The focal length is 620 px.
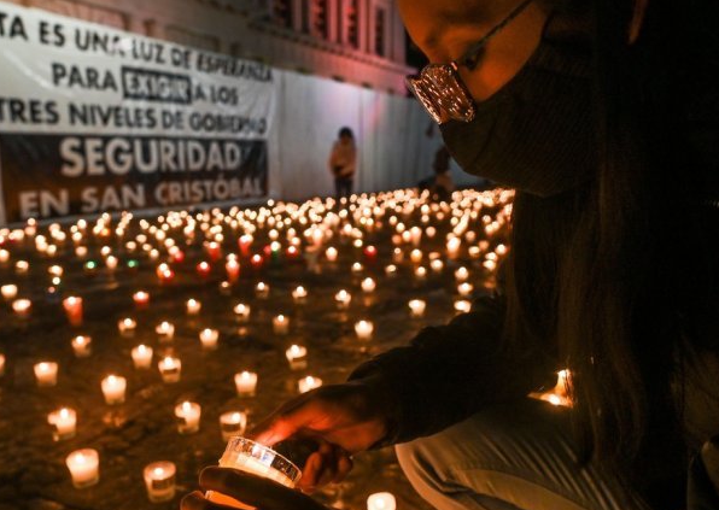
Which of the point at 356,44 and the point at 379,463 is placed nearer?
the point at 379,463

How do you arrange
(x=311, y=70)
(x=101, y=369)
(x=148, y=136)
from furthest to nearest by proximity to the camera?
(x=311, y=70) > (x=148, y=136) > (x=101, y=369)

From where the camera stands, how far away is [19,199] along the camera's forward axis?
10441 mm

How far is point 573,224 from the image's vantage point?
146 centimetres

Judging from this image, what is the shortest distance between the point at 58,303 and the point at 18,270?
70.7 inches

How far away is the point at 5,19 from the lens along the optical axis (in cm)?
1005

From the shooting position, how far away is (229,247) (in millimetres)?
8674

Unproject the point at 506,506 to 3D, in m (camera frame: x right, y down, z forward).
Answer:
(0.45, 0.78, 1.89)

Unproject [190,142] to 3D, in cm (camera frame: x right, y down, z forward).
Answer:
(-373, -246, 1367)

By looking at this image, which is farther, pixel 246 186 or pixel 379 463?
pixel 246 186

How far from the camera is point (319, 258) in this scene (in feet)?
25.7

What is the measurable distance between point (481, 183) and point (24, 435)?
2383 centimetres

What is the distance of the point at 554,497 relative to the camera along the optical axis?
68.7 inches

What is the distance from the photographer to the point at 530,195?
1715 millimetres

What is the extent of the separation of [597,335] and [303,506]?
62 centimetres

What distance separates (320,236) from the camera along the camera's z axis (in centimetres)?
882

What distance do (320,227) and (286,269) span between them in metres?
2.93

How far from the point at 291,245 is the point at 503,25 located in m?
7.63

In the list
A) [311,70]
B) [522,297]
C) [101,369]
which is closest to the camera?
[522,297]

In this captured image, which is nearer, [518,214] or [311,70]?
[518,214]

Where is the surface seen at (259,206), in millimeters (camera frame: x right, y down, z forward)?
(-2384, -1146, 14830)

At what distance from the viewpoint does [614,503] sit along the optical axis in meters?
1.64

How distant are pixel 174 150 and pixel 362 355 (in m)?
10.4
